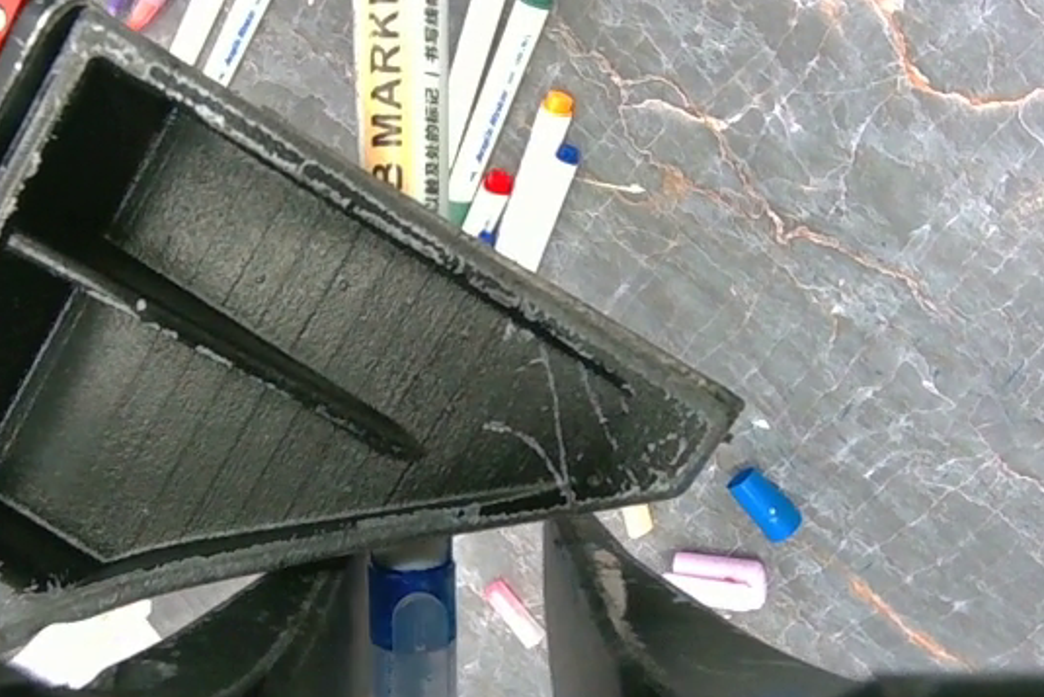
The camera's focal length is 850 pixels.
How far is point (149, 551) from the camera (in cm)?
10.5
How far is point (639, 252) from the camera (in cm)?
34.6
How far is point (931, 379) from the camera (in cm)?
31.2
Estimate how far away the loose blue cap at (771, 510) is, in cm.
35.6
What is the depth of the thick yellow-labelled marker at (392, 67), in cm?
9.3
